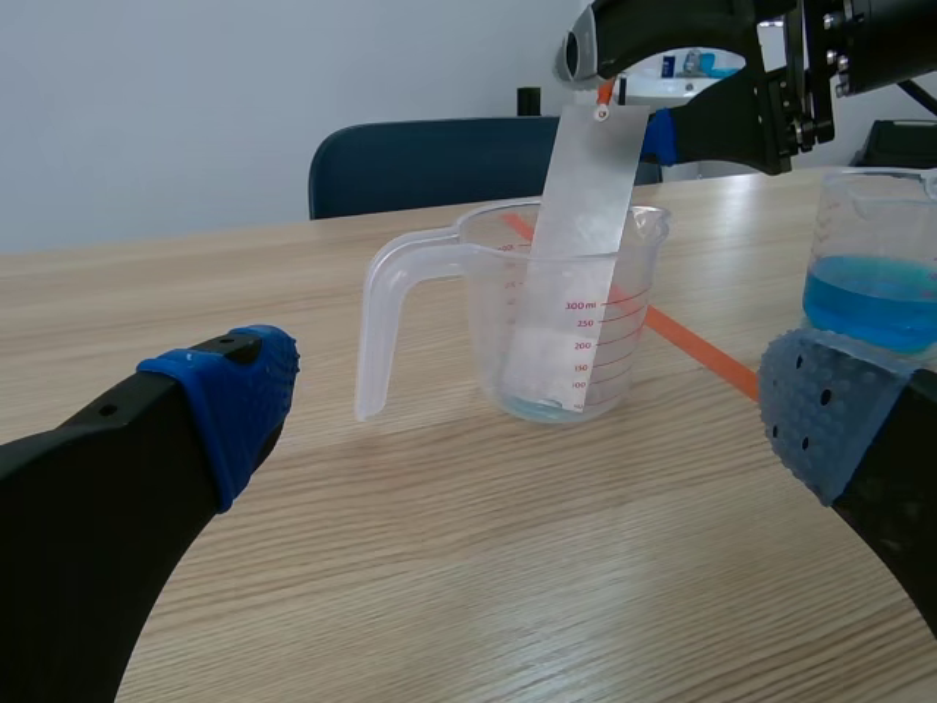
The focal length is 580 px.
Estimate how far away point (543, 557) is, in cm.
20.2
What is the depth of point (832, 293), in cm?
32.7
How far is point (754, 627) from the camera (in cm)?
17.6
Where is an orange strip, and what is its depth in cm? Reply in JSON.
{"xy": [734, 372], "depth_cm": 31.0}
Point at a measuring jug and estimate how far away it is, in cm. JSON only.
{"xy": [486, 249], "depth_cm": 22.4}
